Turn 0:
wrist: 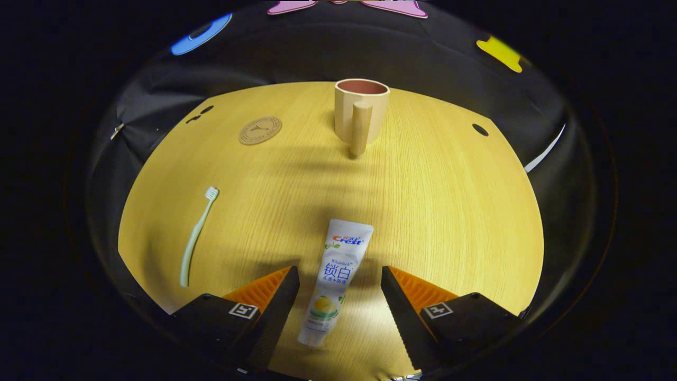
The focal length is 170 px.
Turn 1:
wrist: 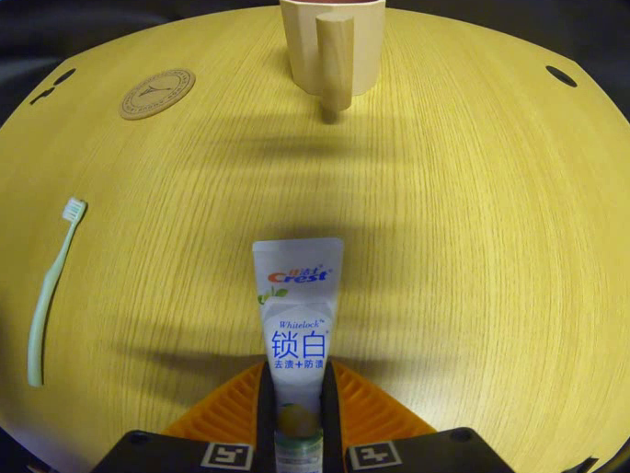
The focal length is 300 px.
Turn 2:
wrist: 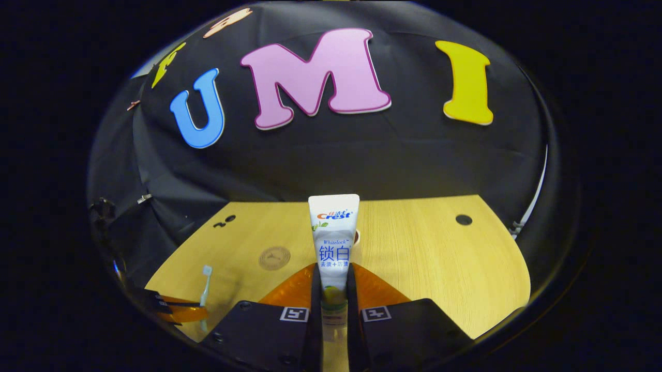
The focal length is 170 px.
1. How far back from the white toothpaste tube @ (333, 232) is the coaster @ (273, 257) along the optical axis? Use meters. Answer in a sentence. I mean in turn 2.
My estimate is 0.279 m.
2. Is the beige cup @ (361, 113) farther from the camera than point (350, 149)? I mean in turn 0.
No
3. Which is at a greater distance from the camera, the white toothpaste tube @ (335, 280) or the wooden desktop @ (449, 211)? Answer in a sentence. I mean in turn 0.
The wooden desktop lies farther out.
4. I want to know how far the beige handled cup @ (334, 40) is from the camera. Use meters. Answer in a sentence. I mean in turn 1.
That's 0.137 m.
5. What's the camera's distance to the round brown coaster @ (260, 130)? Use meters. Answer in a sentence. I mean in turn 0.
It's roughly 0.287 m from the lens.
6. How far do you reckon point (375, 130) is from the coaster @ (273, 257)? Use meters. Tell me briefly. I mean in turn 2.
About 0.459 m, straight-line.
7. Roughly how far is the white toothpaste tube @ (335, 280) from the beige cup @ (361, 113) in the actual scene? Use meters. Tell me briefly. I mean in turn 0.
Roughly 0.198 m in a straight line.
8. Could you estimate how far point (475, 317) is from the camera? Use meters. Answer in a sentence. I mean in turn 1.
The depth is 0.151 m.
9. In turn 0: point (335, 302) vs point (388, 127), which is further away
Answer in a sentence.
I think point (388, 127).
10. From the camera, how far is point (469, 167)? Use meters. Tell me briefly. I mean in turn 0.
About 0.247 m.
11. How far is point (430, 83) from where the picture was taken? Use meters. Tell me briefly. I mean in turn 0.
Maybe 0.339 m.
